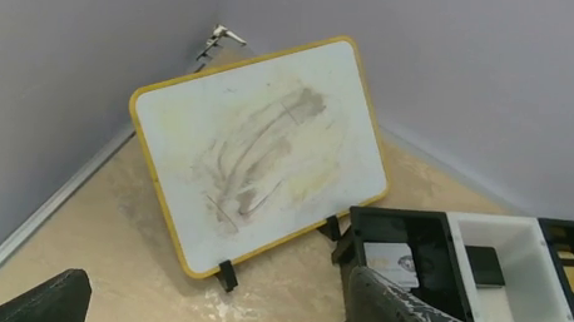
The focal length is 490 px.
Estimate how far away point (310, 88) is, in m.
0.586
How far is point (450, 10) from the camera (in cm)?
55.8
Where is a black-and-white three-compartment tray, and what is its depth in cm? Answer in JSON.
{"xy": [489, 221], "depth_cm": 58.2}
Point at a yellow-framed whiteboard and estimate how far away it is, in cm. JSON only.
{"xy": [257, 149], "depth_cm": 56.0}
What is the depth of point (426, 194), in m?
0.683
